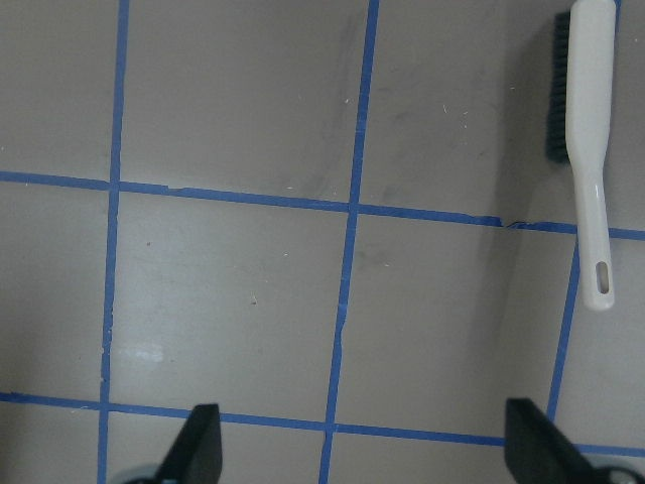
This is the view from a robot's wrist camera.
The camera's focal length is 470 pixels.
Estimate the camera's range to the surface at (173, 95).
46 centimetres
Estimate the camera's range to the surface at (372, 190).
48 centimetres
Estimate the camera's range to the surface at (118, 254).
49 centimetres
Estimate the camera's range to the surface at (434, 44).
46 centimetres
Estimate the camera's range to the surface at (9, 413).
51 centimetres
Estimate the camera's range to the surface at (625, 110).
47 centimetres
